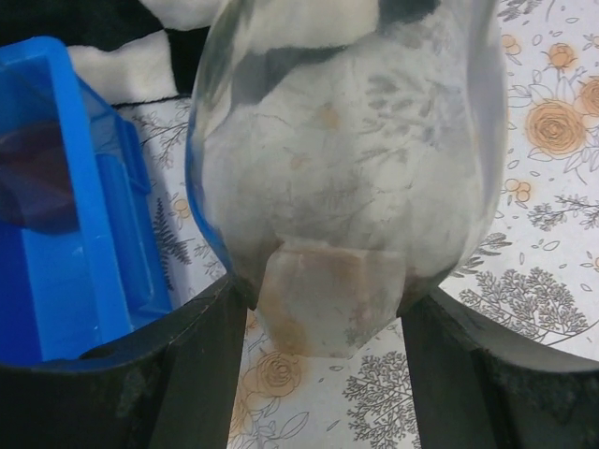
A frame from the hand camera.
Operator: how far away is the spot at column 589, row 38 from the camera in this shot
Reply in plain English.
Robot: In this image, the depth of the spot at column 589, row 38 is roughly 0.272 m.
Operator: depth from camera for the spot at column 234, row 179
Reply in plain English.
Robot: The depth of the spot at column 234, row 179 is 0.087 m.
Operator: Measured from the camera, is the spot at column 246, row 92 farther than the spot at column 169, row 145? True or false?
Robot: False
Operator: Say whether the spot at column 166, row 270 sits closer to the lens than the spot at column 255, row 120 does. True or false?
Robot: False
Operator: Can you tell how far the spot at column 0, row 323 is from the camera? Reply in plain English.
Robot: Relative to the camera, the spot at column 0, row 323 sits at a depth of 0.227 m.
